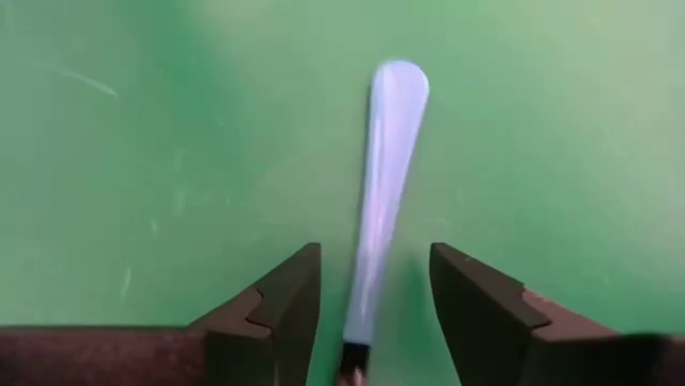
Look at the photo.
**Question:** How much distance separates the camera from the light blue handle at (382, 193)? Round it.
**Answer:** 12 cm

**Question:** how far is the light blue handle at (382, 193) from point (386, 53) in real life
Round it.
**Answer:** 6 cm

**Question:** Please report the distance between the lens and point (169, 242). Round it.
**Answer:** 11 cm

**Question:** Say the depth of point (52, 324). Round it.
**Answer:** 10 cm

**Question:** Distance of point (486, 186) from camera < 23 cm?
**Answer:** Yes

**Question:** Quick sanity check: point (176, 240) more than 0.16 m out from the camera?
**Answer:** No

